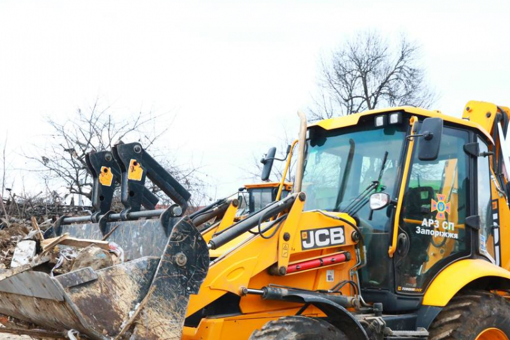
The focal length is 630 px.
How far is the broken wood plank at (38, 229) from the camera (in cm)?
442.6
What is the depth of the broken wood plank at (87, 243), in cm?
443.8
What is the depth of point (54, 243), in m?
4.285
